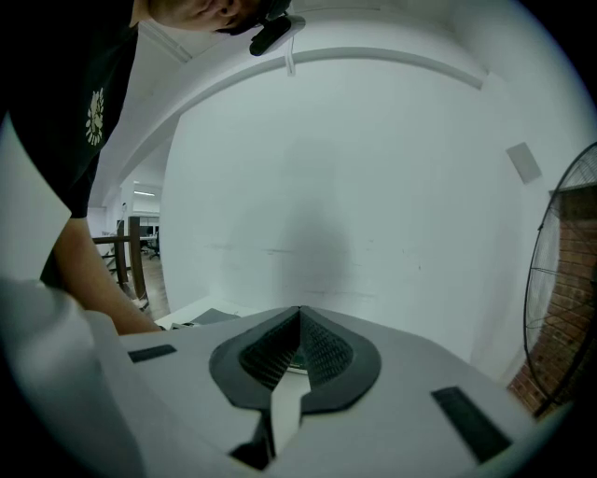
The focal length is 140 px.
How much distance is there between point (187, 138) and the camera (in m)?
0.711

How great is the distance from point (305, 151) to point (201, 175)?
1.988ft

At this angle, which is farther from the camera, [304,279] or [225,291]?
[225,291]

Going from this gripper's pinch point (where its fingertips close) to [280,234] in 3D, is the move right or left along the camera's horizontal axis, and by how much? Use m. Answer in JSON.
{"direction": "left", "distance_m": 0.072}

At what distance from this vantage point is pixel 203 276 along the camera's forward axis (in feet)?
2.251

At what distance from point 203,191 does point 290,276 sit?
0.643 meters

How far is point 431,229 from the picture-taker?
1.314ft

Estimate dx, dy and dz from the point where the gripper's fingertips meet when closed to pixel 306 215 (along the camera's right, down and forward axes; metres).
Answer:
(0.030, -0.136, 0.417)

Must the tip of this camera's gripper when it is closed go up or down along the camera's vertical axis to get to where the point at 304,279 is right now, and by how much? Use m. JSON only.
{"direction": "down", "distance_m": 0.111}

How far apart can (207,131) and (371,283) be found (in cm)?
118.8

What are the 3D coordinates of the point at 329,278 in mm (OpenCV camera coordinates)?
(110, 154, 508)

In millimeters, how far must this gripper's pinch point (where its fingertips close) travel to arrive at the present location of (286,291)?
483

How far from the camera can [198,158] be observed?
0.674 metres

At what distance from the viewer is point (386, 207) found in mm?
445

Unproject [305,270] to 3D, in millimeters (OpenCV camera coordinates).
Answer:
(20, 127, 532)

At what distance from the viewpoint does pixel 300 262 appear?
0.536 meters

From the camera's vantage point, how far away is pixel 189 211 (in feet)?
2.289

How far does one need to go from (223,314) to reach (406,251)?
31.56 inches

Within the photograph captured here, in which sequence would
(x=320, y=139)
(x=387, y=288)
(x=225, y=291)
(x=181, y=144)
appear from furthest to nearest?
(x=181, y=144), (x=225, y=291), (x=320, y=139), (x=387, y=288)

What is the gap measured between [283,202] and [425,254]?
22.70 inches

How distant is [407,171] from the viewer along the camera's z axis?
1.364ft

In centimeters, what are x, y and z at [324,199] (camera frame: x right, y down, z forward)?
(8.8, -14.0, 50.3)

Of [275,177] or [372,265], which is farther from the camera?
[275,177]

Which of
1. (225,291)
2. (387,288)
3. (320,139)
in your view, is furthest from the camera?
(225,291)

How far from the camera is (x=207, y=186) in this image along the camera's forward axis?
0.653 metres

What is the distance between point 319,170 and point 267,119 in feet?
1.275

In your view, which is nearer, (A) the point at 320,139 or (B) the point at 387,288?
(B) the point at 387,288
